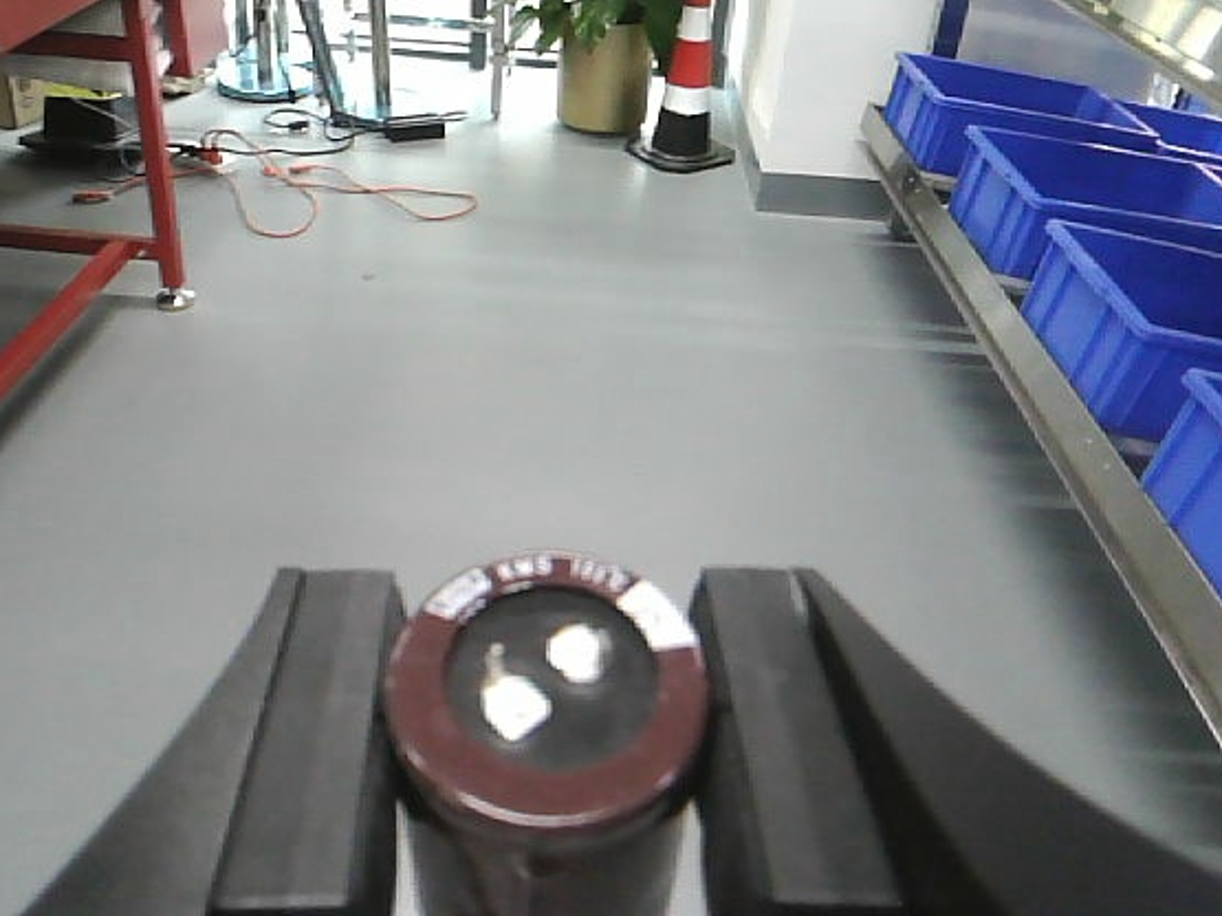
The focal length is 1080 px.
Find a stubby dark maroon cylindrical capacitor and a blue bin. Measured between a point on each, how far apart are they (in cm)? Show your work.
Stubby dark maroon cylindrical capacitor: pixel (542, 683), depth ≈ 10.0 cm
Blue bin: pixel (1130, 311), depth ≈ 141.4 cm
Difference in the image plane ≈ 76.0 cm
Depth difference = 141.4 − 10.0 = 131.4 cm
Total distance = √(difference in the image plane² + depth difference²) = √(76.0² + 131.4²) = 151.8 cm
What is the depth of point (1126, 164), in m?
1.940
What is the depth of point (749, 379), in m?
2.090
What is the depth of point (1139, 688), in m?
1.512
